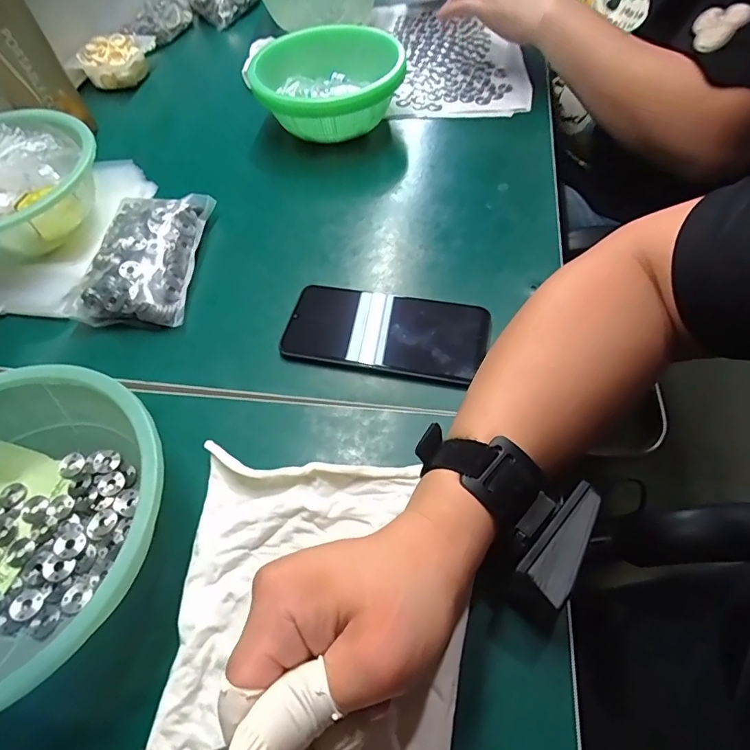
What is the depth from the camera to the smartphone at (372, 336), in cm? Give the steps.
Edge pixels: (288, 321), (487, 349)
Physical span across the view ≈ 15.5 cm
Span in pixels = sqrt((487 - 288)^2 + (349 - 321)^2) = 201 px
Focal length ≈ 470 px
Distance from the camera = focal length * physical span / span in pixels = 470 * 15.5 / 201 = 36.2 cm
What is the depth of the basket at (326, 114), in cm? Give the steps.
Edge pixels: (246, 73), (406, 73)
Physical span across the view ≈ 17.2 cm
Span in pixels = 406 - 246 = 160 px
Distance from the camera = focal length * physical span / span in pixels = 470 * 17.2 / 160 = 50.5 cm
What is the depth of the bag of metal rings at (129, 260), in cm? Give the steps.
Edge pixels: (62, 311), (214, 200)
Physical span across the view ≈ 16.6 cm
Span in pixels = sqrt((214 - 62)^2 + (311 - 200)^2) = 188 px
Distance from the camera = focal length * physical span / span in pixels = 470 * 16.6 / 188 = 41.5 cm
